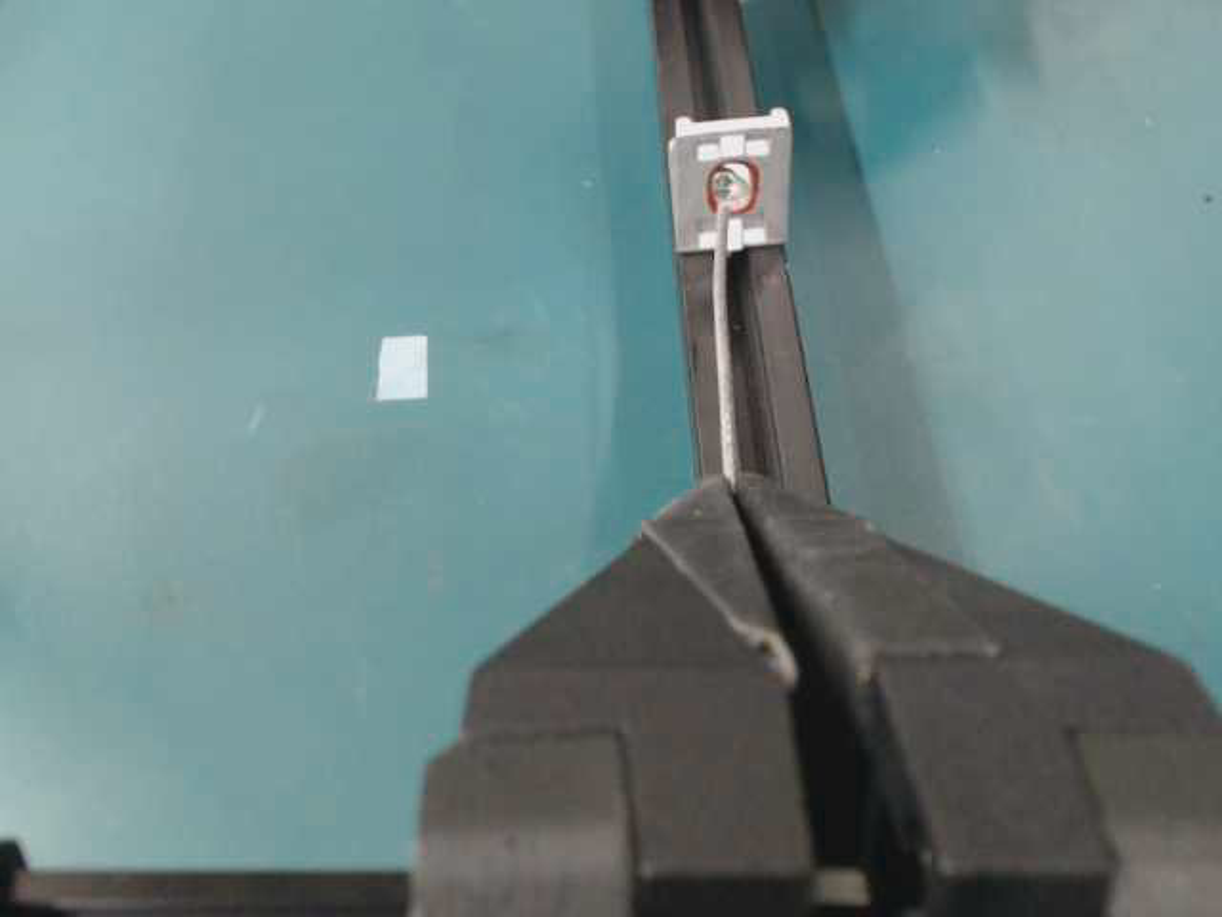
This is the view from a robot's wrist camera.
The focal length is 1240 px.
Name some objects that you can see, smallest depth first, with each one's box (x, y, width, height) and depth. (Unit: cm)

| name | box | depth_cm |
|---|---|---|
| white plastic bracket | [668, 109, 124, 143] | 20.9 |
| white tape piece | [376, 336, 52, 65] | 27.0 |

